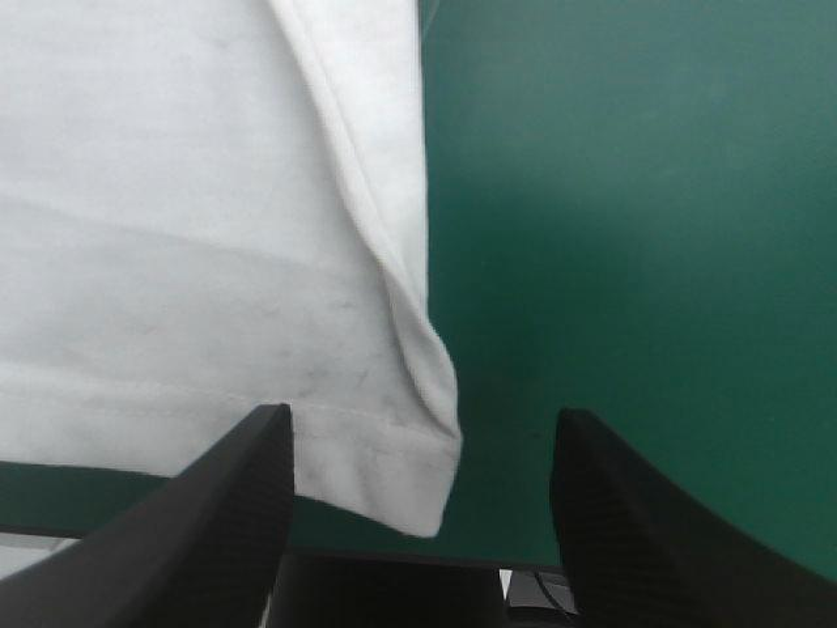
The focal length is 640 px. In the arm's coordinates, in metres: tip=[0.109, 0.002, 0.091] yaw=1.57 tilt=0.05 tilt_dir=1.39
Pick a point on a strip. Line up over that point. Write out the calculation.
Strip: at (392, 170)
Where the gripper would land: (420, 410)
Error right in the image ≈ -0.006 m
Error up in the image ≈ 0.050 m
Image right, in the arm's axes = (cos(yaw), sin(yaw)) = (cos(1.57), sin(1.57)) = (0.001, 1.000)
Image up, in the arm's axes = (-sin(yaw), cos(yaw)) = (-1.000, 0.001)
Move = error right × image right + error up × image up = -0.006 × (0.001, 1.000) + 0.050 × (-1.000, 0.001) = (-0.050, -0.006) m
Goal = tip + move = (0.109, 0.002) + (-0.050, -0.006) = (0.059, -0.004) m
Distance to move = √((-0.050)² + (-0.006)²) = 0.050 m
Lined up to begin with (within 0.02 m)? 0.050 ≥ 0.02, so no
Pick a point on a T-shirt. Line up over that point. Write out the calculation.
T-shirt: at (183, 236)
Where the gripper would land: (420, 410)
Error right in the image ≈ -0.046 m
Error up in the image ≈ 0.037 m
Image right, in the arm's axes = (cos(yaw), sin(yaw)) = (cos(1.57), sin(1.57)) = (0.001, 1.000)
Image up, in the arm's axes = (-sin(yaw), cos(yaw)) = (-1.000, 0.001)
Move = error right × image right + error up × image up = -0.046 × (0.001, 1.000) + 0.037 × (-1.000, 0.001) = (-0.037, -0.046) m
Goal = tip + move = (0.109, 0.002) + (-0.037, -0.046) = (0.072, -0.044) m
Distance to move = √((-0.037)² + (-0.046)²) = 0.059 m
Lined up to begin with (within 0.02 m)? 0.059 ≥ 0.02, so no
